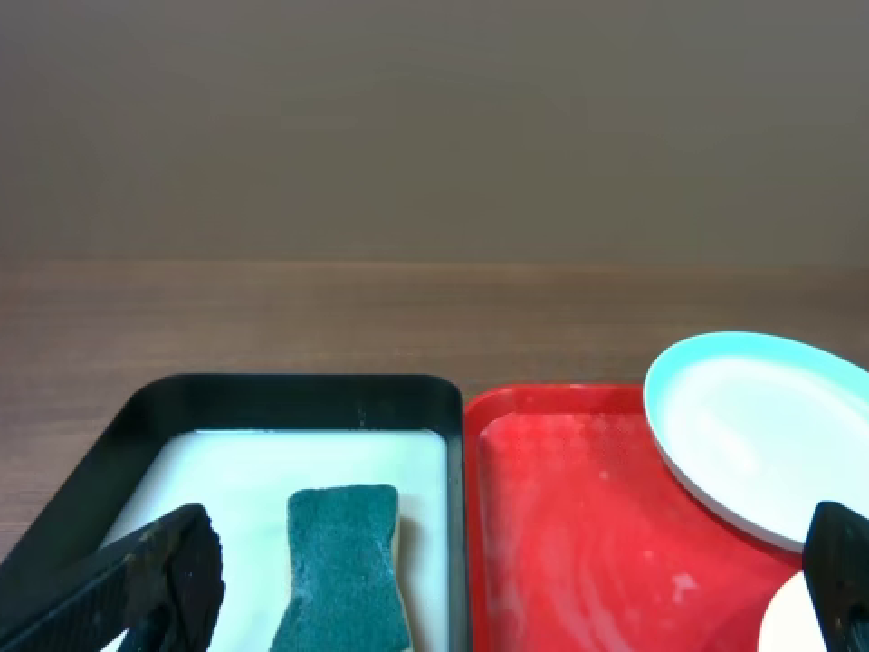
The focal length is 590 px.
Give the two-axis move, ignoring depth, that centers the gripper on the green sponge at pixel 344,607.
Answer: Jog 6.7 centimetres left and 13.3 centimetres down.
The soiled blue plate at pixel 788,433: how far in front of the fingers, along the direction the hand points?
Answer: About 24.8 centimetres along the axis.
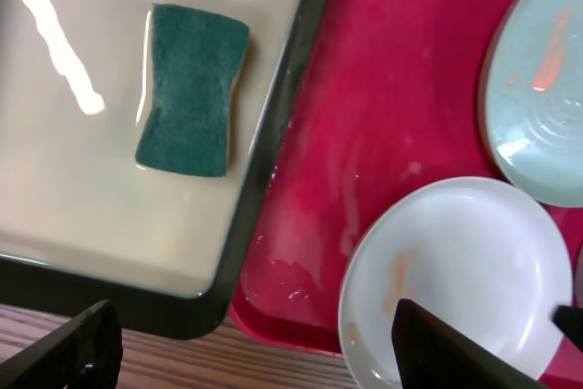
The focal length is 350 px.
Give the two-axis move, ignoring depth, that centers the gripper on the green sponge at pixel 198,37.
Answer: Jog 3.2 centimetres left and 6.6 centimetres up.
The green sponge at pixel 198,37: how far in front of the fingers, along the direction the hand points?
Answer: About 13.7 centimetres along the axis.
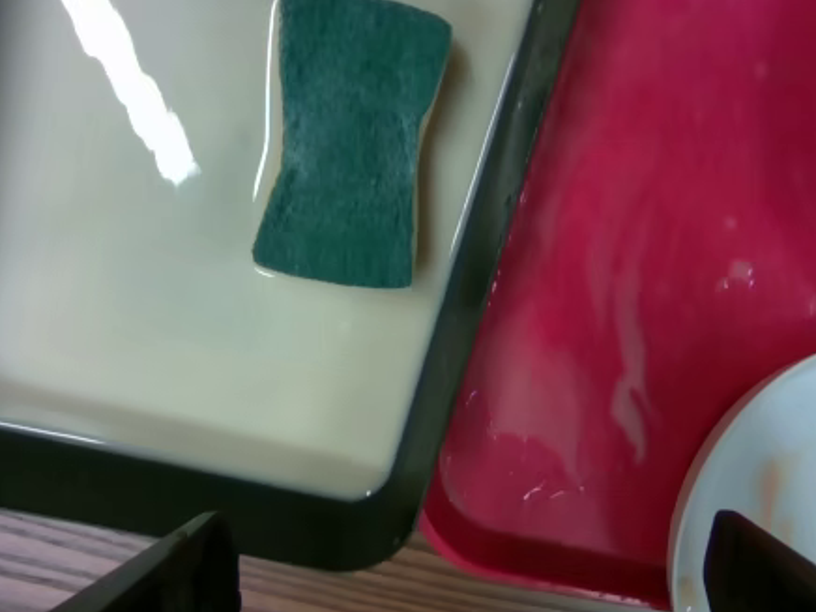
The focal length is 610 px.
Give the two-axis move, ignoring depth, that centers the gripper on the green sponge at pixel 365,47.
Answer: Jog 3.2 centimetres left and 6.9 centimetres up.
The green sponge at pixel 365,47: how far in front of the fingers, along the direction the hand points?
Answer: About 13.5 centimetres along the axis.
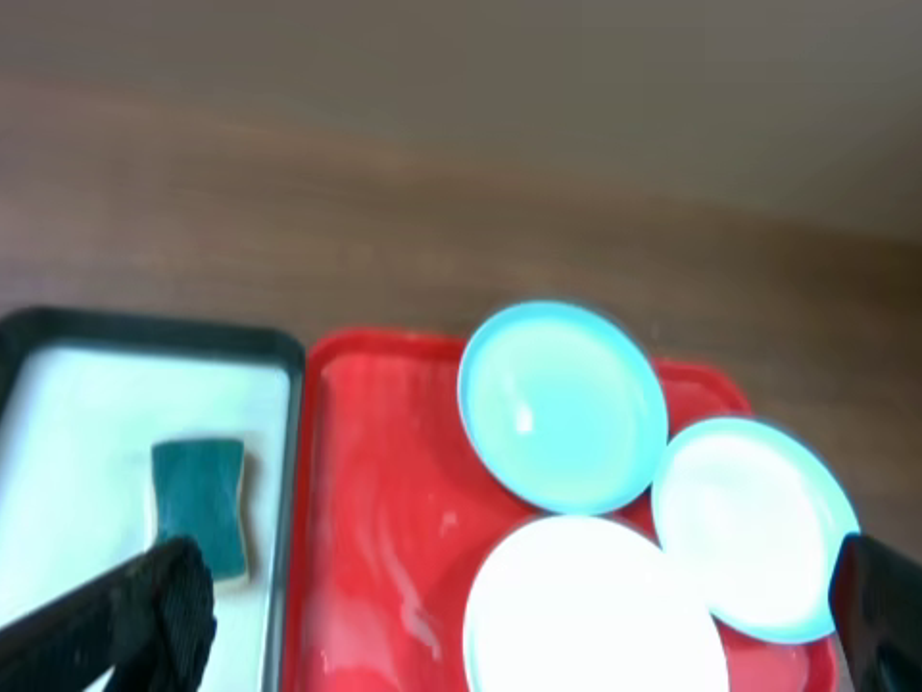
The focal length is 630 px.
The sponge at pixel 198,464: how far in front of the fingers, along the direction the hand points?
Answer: About 24.1 centimetres along the axis.
